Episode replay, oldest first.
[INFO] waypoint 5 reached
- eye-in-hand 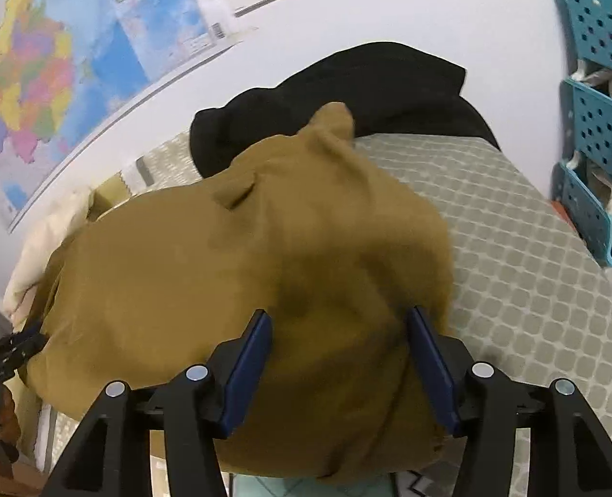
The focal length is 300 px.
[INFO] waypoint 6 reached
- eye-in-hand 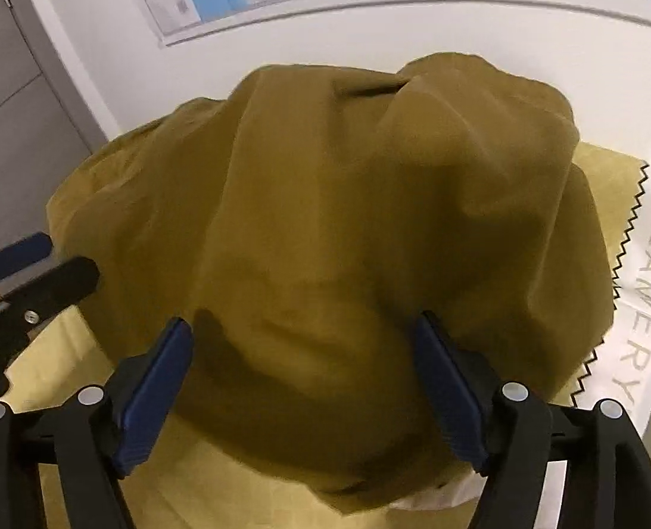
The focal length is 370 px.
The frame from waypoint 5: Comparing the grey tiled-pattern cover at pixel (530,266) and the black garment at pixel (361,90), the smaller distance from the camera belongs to the grey tiled-pattern cover.
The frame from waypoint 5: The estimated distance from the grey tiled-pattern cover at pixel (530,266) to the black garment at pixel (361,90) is 26 centimeters.
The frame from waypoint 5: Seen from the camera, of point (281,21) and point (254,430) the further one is point (281,21).
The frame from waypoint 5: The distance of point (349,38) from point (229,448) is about 52 centimeters.
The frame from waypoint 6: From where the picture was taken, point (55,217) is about 28 centimeters away.
